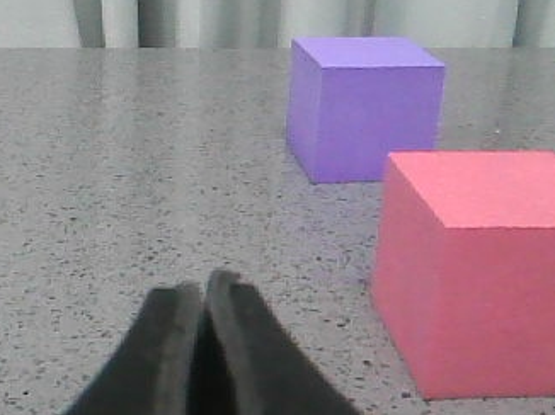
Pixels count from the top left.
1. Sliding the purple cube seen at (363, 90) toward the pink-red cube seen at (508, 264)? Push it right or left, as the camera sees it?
right
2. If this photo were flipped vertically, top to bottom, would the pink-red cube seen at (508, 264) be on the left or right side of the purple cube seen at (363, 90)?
right
